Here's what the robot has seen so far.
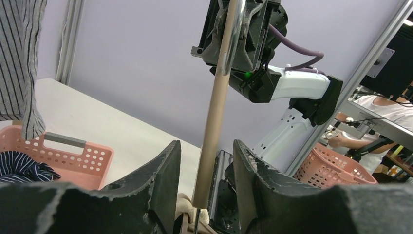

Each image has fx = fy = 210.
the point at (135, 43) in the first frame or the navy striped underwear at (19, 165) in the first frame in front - The navy striped underwear at (19, 165) in the first frame.
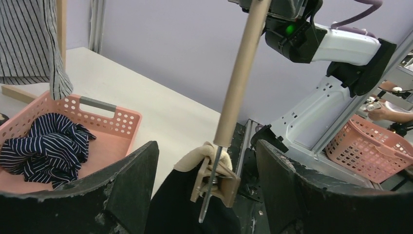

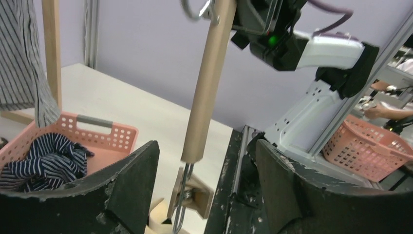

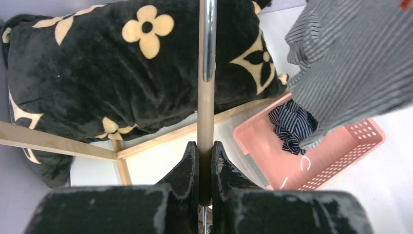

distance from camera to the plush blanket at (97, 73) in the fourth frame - 40cm.
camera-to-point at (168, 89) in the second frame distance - 83cm.
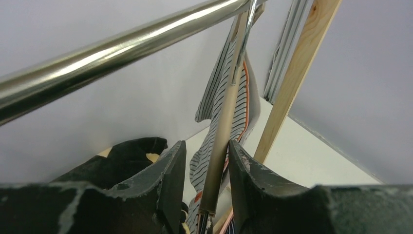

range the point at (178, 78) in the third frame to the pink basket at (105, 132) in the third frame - 41cm.
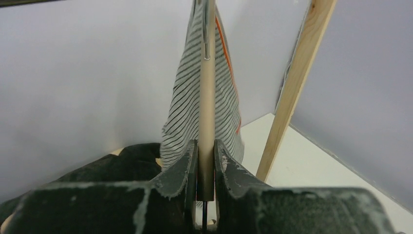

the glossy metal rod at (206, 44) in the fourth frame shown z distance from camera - 11cm.
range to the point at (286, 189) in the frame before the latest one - 7cm.
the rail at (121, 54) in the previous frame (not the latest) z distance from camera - 7cm.
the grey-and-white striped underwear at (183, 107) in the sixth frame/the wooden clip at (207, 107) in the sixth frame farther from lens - The grey-and-white striped underwear.
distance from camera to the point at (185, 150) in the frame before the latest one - 13cm.
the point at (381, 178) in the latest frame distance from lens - 68cm.
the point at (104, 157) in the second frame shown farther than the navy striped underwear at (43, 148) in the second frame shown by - 13cm.
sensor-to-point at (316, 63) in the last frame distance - 72cm.
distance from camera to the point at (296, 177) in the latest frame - 66cm.
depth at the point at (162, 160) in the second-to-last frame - 10cm.
